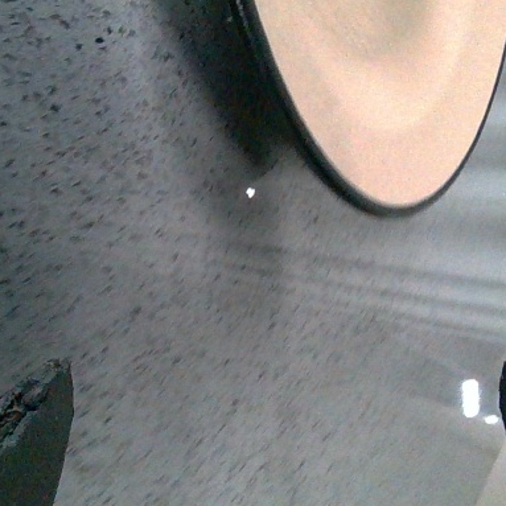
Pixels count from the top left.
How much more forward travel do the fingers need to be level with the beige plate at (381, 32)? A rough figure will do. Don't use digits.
six inches
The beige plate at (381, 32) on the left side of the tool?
no
